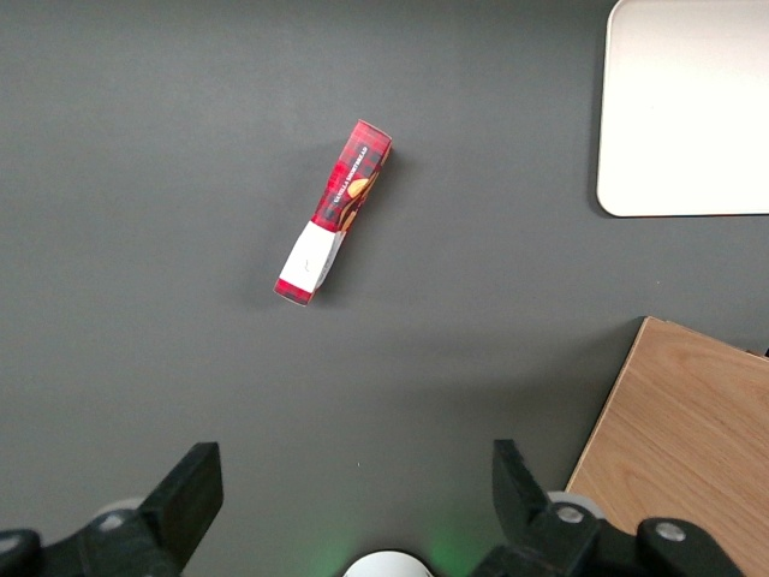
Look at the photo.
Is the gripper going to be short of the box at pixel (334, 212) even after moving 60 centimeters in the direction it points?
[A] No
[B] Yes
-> A
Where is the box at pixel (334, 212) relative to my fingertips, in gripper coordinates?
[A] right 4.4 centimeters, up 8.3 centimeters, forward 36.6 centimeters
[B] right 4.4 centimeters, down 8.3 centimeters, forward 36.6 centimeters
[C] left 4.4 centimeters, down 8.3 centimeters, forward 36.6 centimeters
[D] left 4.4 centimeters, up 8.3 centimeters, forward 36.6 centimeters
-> D
